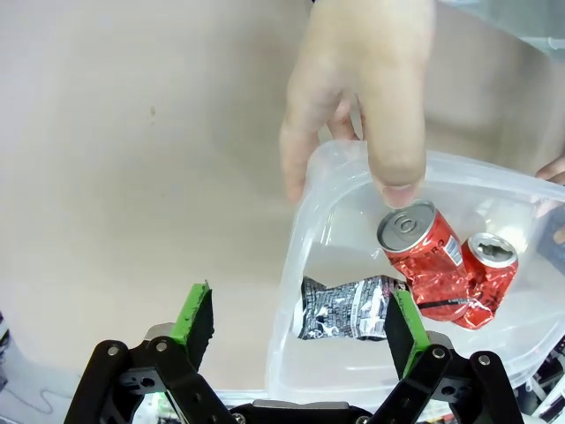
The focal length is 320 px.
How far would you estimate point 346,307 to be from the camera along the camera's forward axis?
0.780 ft

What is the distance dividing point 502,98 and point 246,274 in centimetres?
40.8

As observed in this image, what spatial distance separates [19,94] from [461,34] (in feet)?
1.73

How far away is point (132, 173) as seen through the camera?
0.32 meters

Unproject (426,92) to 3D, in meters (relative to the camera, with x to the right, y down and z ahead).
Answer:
(0.165, -0.142, 0.322)

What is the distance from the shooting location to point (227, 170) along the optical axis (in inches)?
13.15

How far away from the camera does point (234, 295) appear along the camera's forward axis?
15.65 inches

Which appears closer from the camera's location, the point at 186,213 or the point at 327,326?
the point at 327,326

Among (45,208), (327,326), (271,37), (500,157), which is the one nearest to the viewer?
(327,326)

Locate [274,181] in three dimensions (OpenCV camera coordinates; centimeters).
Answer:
(-0.9, -3.8, 34.5)

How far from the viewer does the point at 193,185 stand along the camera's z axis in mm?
336

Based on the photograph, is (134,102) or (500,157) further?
(500,157)

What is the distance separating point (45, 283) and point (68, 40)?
0.32 meters

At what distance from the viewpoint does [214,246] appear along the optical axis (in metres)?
0.37

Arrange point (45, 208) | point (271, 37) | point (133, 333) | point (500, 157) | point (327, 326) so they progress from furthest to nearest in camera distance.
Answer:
1. point (133, 333)
2. point (500, 157)
3. point (45, 208)
4. point (271, 37)
5. point (327, 326)

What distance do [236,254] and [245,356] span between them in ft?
0.58

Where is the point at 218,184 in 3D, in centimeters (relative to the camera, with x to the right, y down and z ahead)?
(-6.9, -3.5, 33.9)

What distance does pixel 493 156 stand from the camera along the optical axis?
0.36 meters

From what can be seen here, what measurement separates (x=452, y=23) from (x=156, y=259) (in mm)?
455

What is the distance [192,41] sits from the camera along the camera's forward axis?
276 mm

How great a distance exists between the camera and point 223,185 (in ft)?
1.11

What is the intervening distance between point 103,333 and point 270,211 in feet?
1.03
